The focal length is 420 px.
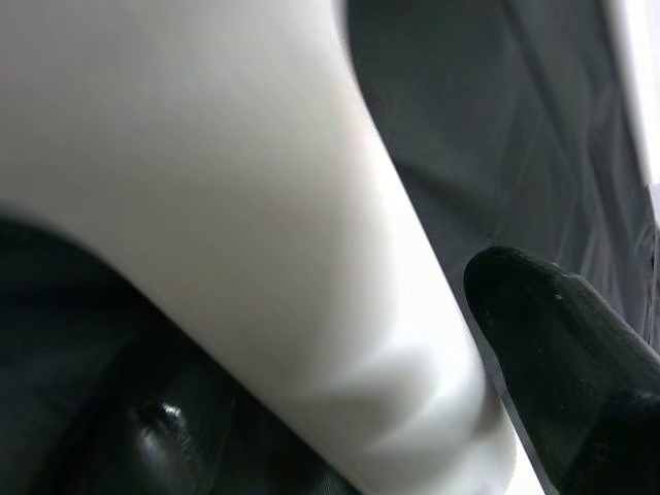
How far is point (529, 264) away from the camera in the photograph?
0.076 m

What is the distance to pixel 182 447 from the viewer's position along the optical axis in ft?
0.211

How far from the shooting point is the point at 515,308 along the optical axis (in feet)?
0.244

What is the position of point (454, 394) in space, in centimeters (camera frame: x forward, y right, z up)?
(7.9, 2.2, -2.9)

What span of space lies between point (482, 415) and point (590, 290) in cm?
3.0

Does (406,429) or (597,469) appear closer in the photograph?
(597,469)

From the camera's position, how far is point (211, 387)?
7.3 cm

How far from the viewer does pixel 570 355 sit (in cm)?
6.2

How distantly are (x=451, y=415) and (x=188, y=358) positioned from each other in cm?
4.9

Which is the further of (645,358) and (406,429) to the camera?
(406,429)

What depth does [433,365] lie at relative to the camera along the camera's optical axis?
8.0cm

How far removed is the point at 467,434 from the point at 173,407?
5.3cm

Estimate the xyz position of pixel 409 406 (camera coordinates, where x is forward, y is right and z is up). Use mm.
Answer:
(79, 14, -31)

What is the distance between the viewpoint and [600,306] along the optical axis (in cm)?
6.5

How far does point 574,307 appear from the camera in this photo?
0.065 meters

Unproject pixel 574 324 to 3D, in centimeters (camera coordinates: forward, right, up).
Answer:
(6.4, 3.7, -1.2)

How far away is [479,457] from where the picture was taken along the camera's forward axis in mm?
79

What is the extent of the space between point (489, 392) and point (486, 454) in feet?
0.038
